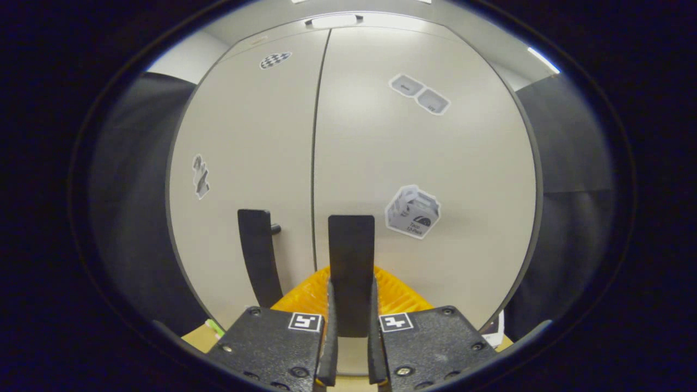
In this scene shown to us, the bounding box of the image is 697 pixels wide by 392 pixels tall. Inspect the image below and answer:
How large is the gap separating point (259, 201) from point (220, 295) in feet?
0.630

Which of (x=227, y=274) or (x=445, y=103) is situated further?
(x=227, y=274)

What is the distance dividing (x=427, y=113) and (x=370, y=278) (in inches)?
6.50

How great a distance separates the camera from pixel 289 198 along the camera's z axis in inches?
5.73

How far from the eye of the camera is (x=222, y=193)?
0.151 metres

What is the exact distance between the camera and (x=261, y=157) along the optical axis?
0.146 meters

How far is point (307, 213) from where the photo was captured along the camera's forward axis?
0.475ft

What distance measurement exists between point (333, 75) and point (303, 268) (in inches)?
8.69

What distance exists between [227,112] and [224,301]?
0.297 metres

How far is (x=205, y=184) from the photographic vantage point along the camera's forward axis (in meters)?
0.153

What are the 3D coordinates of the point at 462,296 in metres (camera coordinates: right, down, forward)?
(0.124, 0.120, 0.135)

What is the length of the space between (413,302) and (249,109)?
0.800ft

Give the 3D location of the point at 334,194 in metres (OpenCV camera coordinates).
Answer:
(-0.012, -0.006, 0.141)

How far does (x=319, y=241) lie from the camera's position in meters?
0.145

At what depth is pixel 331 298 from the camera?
3.69 inches

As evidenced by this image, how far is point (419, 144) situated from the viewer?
0.437ft

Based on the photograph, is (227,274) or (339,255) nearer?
(339,255)

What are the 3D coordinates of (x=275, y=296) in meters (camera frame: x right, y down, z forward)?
(-0.065, 0.095, 0.120)

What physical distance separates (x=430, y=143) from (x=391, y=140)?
3.5 cm

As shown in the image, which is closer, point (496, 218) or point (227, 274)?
point (496, 218)

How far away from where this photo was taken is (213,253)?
15.8 centimetres
